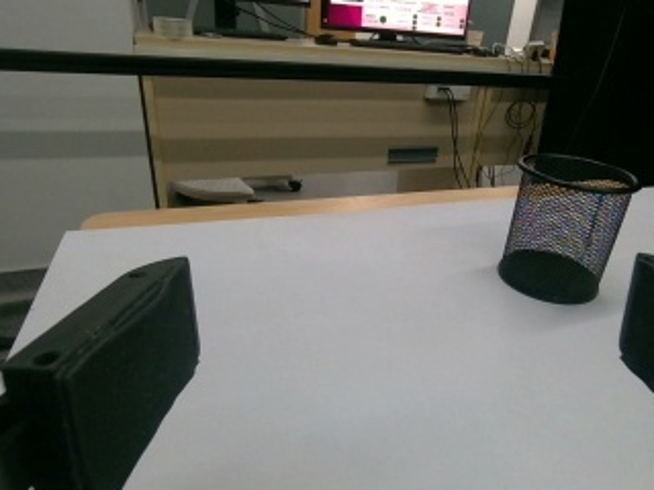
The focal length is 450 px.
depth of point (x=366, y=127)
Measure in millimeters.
~1563 mm
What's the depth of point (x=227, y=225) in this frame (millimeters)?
~444 mm
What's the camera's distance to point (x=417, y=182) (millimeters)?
~2062 mm
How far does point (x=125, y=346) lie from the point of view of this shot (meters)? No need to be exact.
~0.07 m
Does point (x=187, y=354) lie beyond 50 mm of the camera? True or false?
True
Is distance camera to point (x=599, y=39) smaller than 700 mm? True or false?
False
